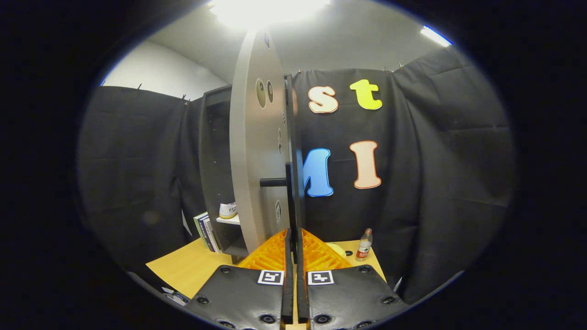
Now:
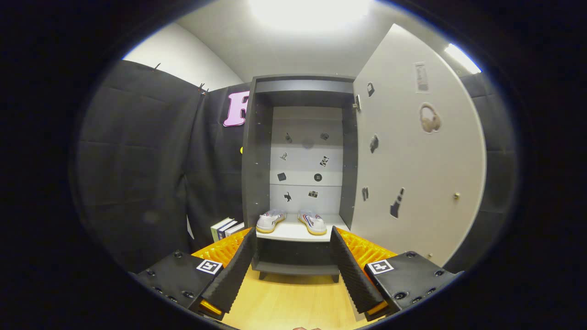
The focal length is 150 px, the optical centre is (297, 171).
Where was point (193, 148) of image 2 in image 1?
[182, 152]
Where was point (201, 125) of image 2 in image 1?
[186, 130]
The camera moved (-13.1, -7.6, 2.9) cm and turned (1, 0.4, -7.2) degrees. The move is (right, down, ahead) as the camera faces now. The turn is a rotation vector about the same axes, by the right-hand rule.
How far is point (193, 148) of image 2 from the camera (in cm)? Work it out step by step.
Match in image 1: (182, 152)
Lens distortion: too large to triangulate
Depth by eye ~ 85.5 cm
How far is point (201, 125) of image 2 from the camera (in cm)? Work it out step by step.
Match in image 1: (186, 130)
Lens distortion: too large to triangulate
Depth by eye ~ 86.6 cm
